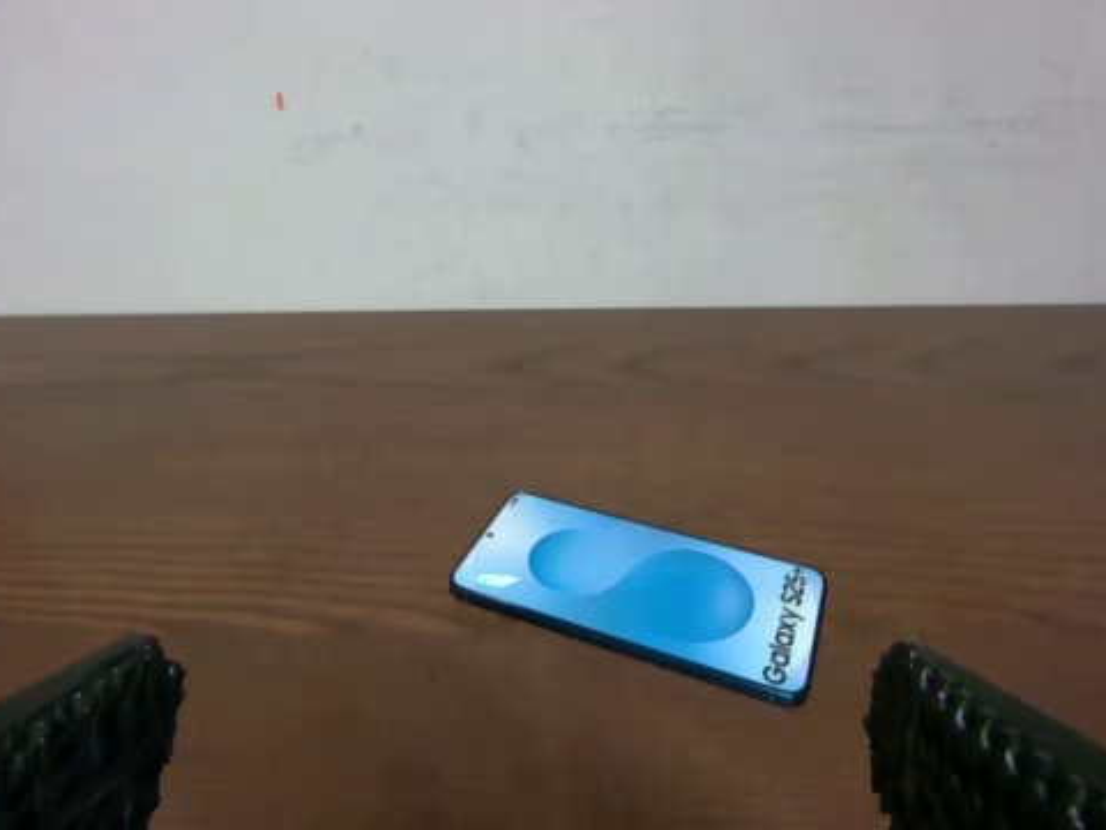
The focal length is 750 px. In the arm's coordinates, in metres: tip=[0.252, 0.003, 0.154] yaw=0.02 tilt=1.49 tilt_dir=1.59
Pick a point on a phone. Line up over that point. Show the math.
Phone: pixel (644, 593)
Going straight down, the gripper lands: below the picture
Error right in the picture: about 0.049 m
Error up in the picture: about 0.178 m
Picture right, in the arm's axes = (cos(yaw), sin(yaw)) = (cos(0.02), sin(0.02)) = (1.000, 0.020)
Picture up, in the arm's axes = (-sin(yaw), cos(yaw)) = (-0.020, 1.000)
Move = error right * picture right + error up * picture up = 0.049 * (1.000, 0.020) + 0.178 * (-0.020, 1.000) = (0.045, 0.179) m
Target = tip + move = (0.252, 0.003) + (0.045, 0.179) = (0.297, 0.182) m
Distance to move = sqrt(0.045^2 + 0.179^2) = 0.185 m
Lined up before the move (within 0.02 m)? 0.185 >= 0.02, so no
